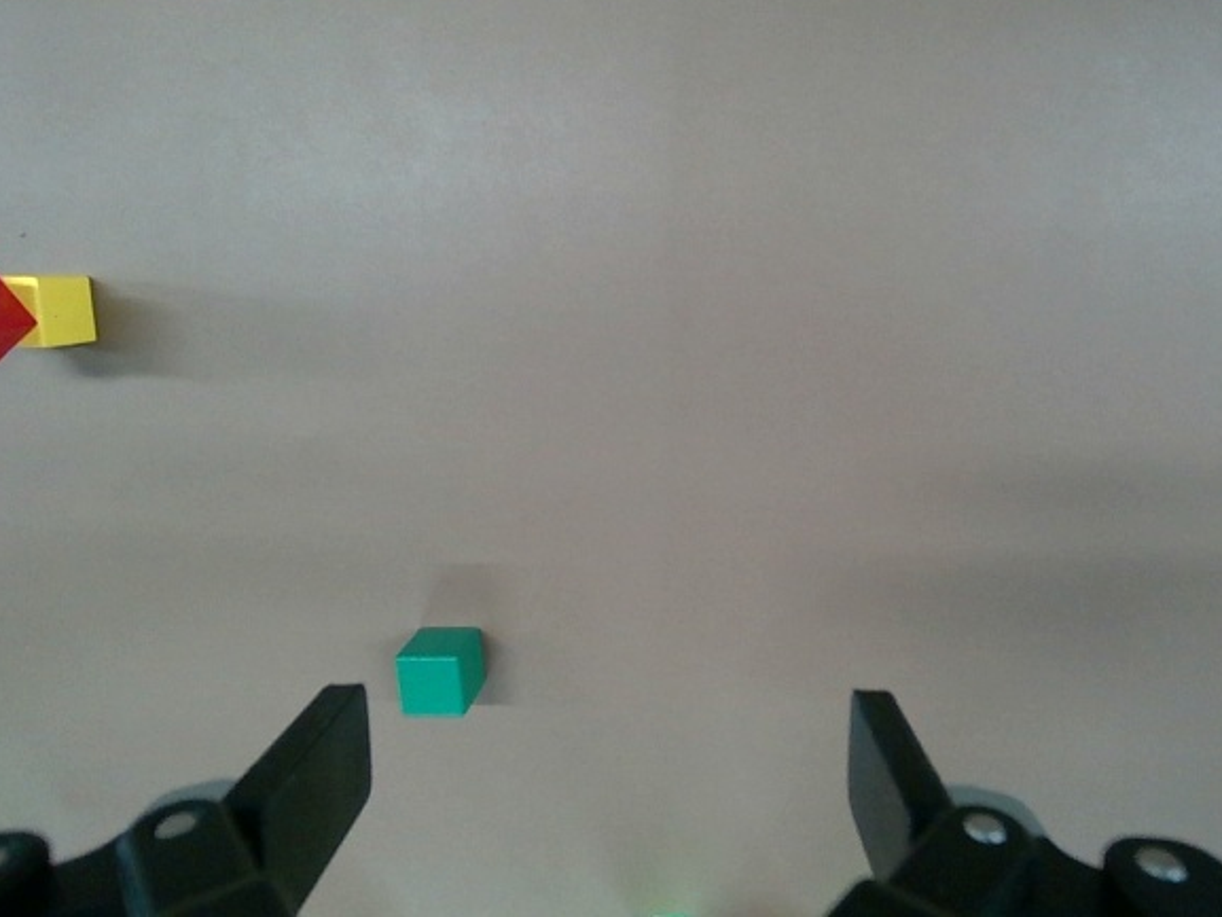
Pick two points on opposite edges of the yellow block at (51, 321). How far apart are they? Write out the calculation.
True size ≈ 5.2 cm
Edge pixels: (51, 276), (51, 348)
Apparent size = 348 − 276 = 72 px
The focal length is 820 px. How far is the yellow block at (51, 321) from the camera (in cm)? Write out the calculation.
Distance = focal length × true size ÷ apparent size = 820 × 5.2 ÷ 72 = 59.2 cm
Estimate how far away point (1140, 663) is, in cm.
60.6
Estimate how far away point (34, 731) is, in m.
0.697
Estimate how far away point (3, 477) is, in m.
0.654
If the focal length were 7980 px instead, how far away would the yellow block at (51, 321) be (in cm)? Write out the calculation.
Distance = focal length × true size ÷ apparent size = 7980 × 5.2 ÷ 72 = 576.3 cm
